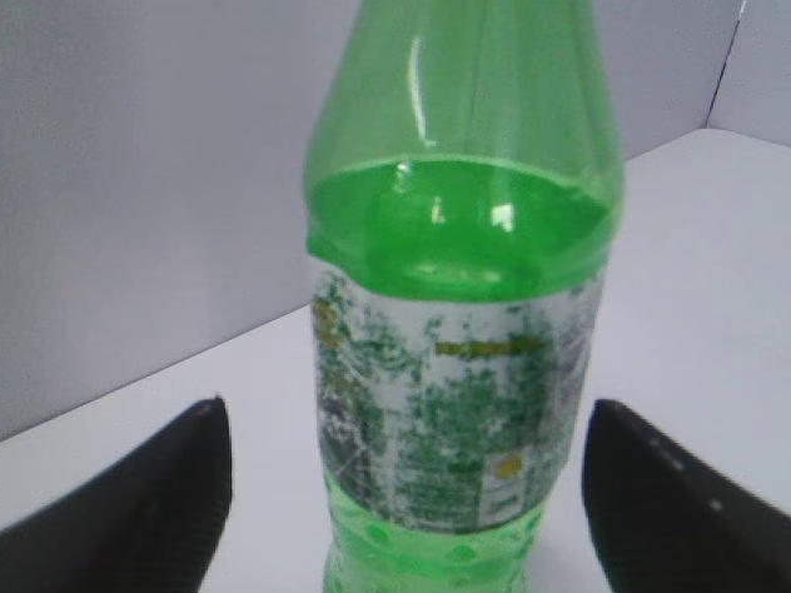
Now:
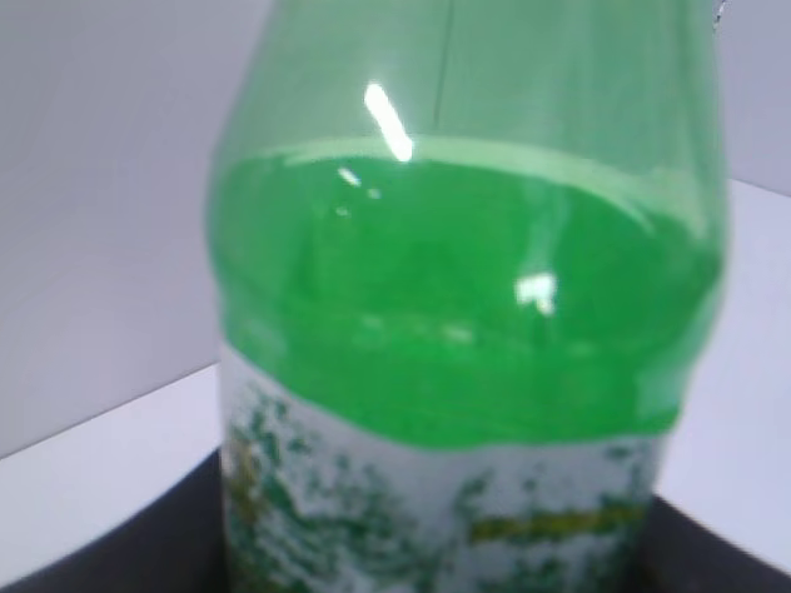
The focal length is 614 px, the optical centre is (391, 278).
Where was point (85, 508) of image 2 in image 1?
hidden
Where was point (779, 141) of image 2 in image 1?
out of view
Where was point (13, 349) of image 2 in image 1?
[95, 292]
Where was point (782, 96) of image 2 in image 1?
out of view
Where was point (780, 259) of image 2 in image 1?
out of view
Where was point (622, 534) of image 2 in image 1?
on the gripper
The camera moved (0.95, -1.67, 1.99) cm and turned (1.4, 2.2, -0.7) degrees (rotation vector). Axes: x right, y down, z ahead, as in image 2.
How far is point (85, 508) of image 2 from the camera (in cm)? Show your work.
In image 1: hidden, so can't triangulate
Depth ~ 24.0 cm
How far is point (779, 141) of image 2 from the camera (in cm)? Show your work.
In image 1: out of view, so can't triangulate
Depth ~ 53.3 cm
